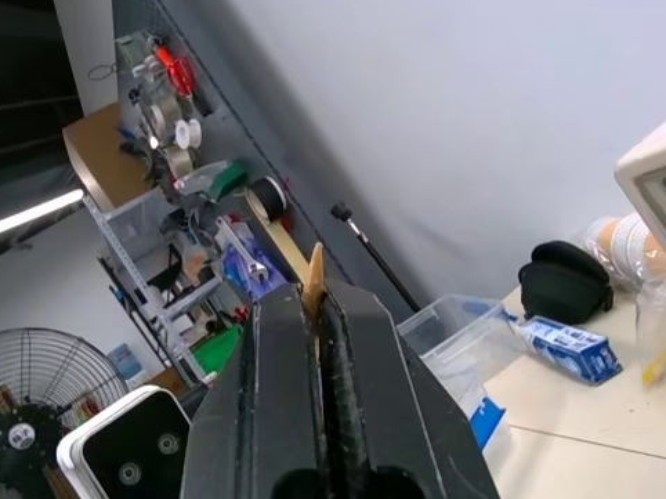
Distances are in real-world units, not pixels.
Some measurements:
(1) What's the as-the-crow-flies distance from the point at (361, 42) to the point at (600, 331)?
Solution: 66.6 centimetres
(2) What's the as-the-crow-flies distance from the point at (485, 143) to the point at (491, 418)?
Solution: 55.2 centimetres
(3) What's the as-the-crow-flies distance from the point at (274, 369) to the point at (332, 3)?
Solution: 106.0 centimetres
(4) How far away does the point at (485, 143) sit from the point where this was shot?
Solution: 91.4 centimetres
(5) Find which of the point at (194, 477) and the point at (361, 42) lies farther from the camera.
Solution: the point at (361, 42)
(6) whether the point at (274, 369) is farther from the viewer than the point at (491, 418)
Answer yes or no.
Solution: no
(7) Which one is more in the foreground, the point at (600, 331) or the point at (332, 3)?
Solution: the point at (600, 331)
